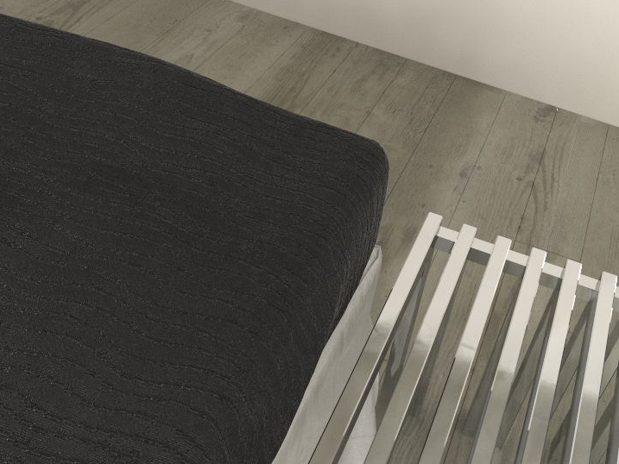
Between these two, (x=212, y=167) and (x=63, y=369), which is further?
(x=212, y=167)

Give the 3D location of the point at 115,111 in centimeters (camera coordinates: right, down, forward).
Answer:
(-28, -18, 118)

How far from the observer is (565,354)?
146 cm

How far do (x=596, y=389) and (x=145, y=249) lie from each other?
0.71 m

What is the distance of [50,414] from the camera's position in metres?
0.80

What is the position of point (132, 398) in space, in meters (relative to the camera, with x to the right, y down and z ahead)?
(-0.18, 0.17, 0.82)

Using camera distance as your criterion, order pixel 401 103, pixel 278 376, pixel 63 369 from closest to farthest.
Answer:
pixel 63 369, pixel 278 376, pixel 401 103

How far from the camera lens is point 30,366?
84 centimetres

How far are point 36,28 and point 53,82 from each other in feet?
0.50

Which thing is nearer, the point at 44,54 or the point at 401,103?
the point at 44,54

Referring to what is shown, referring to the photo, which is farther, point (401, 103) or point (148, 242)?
point (401, 103)

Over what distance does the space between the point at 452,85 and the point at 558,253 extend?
93 centimetres

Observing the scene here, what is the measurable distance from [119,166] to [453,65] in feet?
6.78

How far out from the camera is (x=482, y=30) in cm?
277

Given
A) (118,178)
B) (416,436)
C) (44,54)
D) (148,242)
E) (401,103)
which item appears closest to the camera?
(148,242)

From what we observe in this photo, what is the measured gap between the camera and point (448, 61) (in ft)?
9.54

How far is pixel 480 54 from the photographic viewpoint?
2.83 meters

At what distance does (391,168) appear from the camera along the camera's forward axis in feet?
8.01

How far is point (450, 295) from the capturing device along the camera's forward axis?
1274 millimetres

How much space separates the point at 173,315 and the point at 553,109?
2264mm

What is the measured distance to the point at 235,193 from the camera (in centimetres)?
108

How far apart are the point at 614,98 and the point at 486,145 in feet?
1.87

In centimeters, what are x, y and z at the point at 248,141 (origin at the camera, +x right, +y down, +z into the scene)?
(-9, -14, 116)
